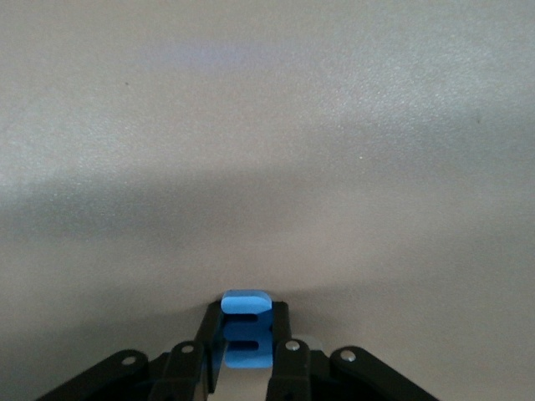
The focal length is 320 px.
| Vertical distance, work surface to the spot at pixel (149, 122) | 0 cm |
